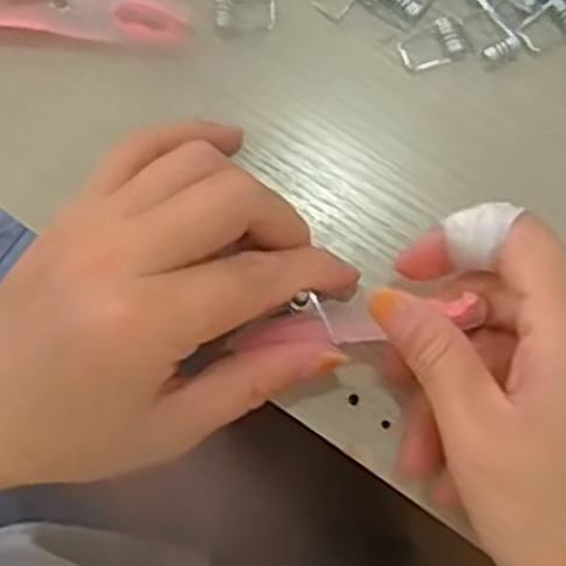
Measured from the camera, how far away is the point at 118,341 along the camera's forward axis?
24.2cm

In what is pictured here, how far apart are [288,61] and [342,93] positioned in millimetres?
23

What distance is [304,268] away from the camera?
268mm

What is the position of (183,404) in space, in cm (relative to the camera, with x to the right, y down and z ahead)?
(-2.9, 3.5, 26.4)

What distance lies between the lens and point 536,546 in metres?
0.227

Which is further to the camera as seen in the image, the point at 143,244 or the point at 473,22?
the point at 473,22

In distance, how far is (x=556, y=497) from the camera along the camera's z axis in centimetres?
22.4

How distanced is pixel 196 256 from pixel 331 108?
0.088m

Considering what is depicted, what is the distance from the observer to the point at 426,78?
1.021 ft

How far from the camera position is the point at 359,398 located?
11.62 inches

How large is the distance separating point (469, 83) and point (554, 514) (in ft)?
0.514

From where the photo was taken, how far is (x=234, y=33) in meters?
0.308

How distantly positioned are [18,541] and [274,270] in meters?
0.271

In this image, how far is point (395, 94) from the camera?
31.1 cm

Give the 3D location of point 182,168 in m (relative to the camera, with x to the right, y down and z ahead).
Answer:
(-0.031, -0.036, 0.271)

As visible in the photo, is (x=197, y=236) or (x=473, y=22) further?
(x=473, y=22)

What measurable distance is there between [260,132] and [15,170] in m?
0.087

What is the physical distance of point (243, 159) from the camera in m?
0.308

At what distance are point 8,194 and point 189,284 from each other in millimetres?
95

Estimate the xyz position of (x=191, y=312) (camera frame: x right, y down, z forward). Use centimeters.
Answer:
(-2.5, 0.8, 24.8)
